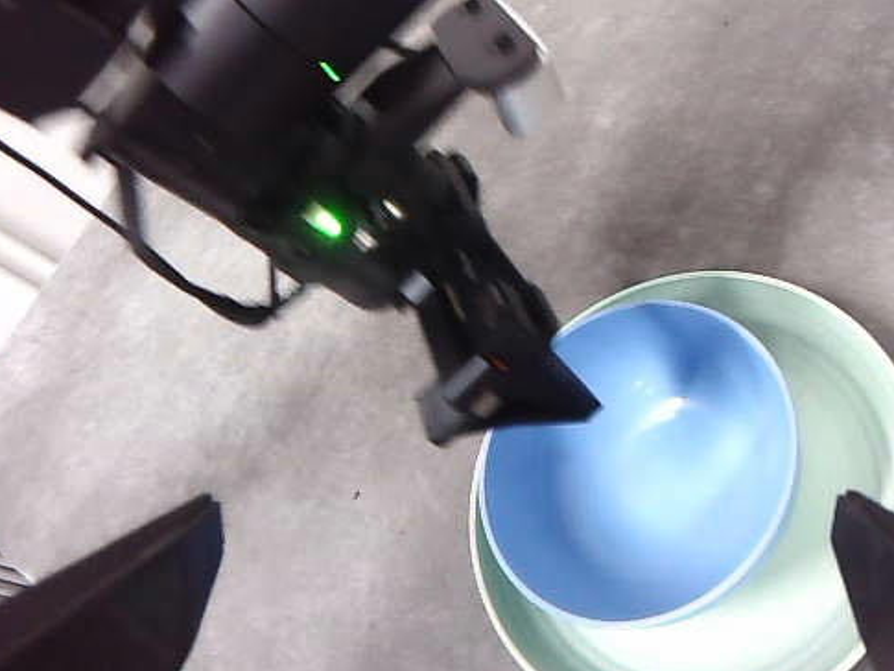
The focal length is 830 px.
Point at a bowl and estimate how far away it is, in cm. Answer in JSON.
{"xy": [642, 470], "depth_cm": 38.2}
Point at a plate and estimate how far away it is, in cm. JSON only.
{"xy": [804, 607], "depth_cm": 32.8}
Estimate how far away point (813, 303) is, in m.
0.357
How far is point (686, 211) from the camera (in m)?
0.448
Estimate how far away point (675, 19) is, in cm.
52.4
